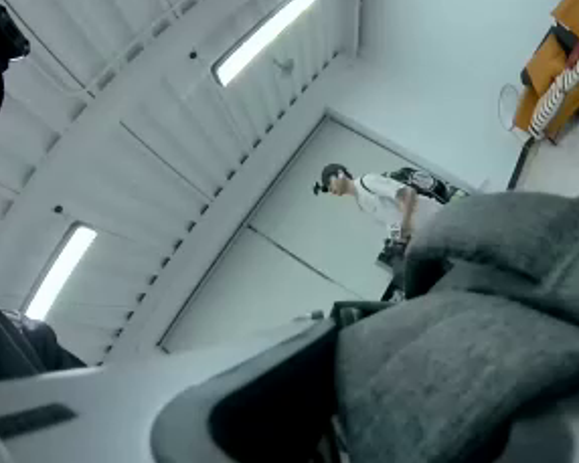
Between point [571, 23] and point [235, 154], the lens is nearest to point [571, 23].
The 3D distance between point [223, 239] and point [511, 91] comes to 11.3 feet.
The z-distance from the camera to point [118, 292] is 9.3 feet.
Point [298, 292] lies at roughly 10.6 feet from the camera.
Point [298, 292] and point [571, 23] are 11.3 feet apart.
Point [118, 292] and point [235, 154] sit about 5.6 feet from each other.
The distance between the camera and point [335, 205] comes out to 10.9 feet.
The range from the camera to point [223, 239] is 10.8 feet.
